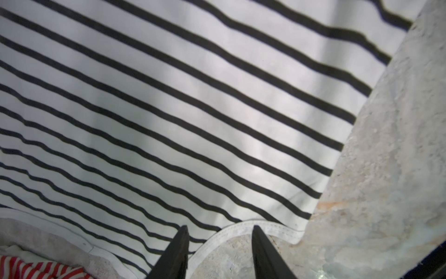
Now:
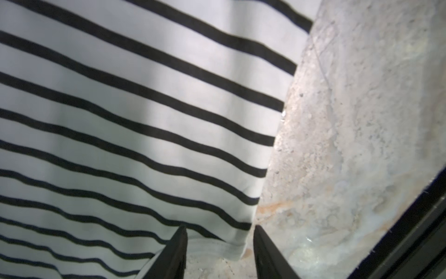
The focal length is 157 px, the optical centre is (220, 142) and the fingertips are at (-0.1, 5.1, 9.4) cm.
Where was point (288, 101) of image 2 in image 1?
[358, 117]
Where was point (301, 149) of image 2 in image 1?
[363, 158]
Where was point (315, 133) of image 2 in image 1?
[378, 145]
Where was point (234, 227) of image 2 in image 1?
[297, 215]
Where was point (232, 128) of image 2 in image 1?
[309, 133]
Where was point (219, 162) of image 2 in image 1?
[291, 159]
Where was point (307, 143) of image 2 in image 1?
[369, 153]
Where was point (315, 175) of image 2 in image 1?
[372, 182]
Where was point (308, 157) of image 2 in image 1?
[368, 165]
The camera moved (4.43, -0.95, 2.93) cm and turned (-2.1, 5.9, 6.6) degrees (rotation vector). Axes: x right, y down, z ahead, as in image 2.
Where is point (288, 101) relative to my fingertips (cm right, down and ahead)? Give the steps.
Same point in image 1: (358, 117)
Lens distortion: small
Without the rotation = (358, 117) rotated by (2.1, -5.9, -6.6) degrees = (329, 100)
Shift in x = 329 - 288 = 41 px
Pixels from centre = 329 - 220 = 109 px
Depth = (focal length * move right - pixels from centre * move ahead) / shift = (157 * 4.43 - 109 * 2.93) / 41 = (695.51 - 319.37) / 41 = 376.14 / 41 = 9.2 cm
Right of the camera = (x - centre x) * depth / focal length = (288 - 220) * 9.2 / 157 = 4.0 cm
Down from the camera = (y - centre y) * depth / focal length = (101 - 142) * 9.2 / 157 = -2.4 cm
Offset = (right, down, depth) - fingertips = (4.0, -2.4, 9.2) - (-0.1, 5.1, 9.4) = (4.1, -7.5, -0.2) cm
Would closing now pinch that exact spot? no
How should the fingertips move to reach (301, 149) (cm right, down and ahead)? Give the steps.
Same point in image 1: (363, 158)
Lens distortion: small
Without the rotation = (363, 158) rotated by (2.1, -5.9, -6.6) degrees = (336, 137)
Shift in x = 336 - 301 = 35 px
Pixels from centre = 336 - 220 = 116 px
Depth = (focal length * move right - pixels from centre * move ahead) / shift = (157 * 4.43 - 116 * 2.93) / 35 = (695.51 - 339.88) / 35 = 355.63 / 35 = 10.2 cm
Right of the camera = (x - centre x) * depth / focal length = (301 - 220) * 10.2 / 157 = 5.3 cm
Down from the camera = (y - centre y) * depth / focal length = (149 - 142) * 10.2 / 157 = 0.5 cm
Offset = (right, down, depth) - fingertips = (5.3, 0.5, 10.2) - (-0.1, 5.1, 9.4) = (5.4, -4.6, 0.8) cm
Would closing now pinch that exact spot? no
